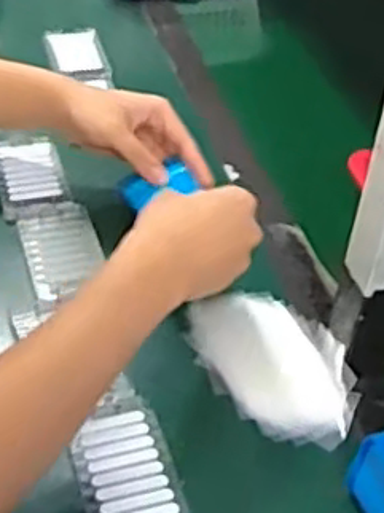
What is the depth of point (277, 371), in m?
0.71
